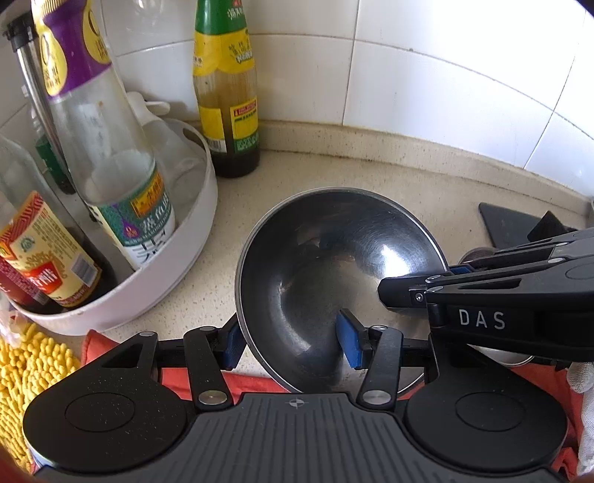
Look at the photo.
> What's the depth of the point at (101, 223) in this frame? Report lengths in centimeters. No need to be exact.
16 cm.
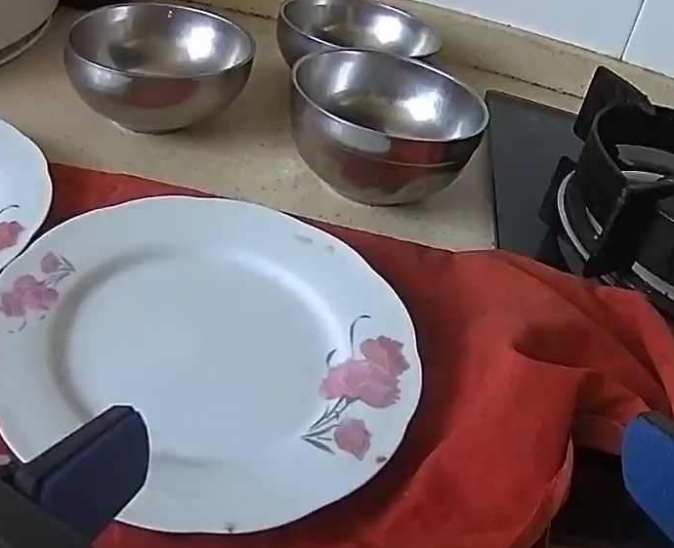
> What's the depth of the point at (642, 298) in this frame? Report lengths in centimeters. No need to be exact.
34 cm.
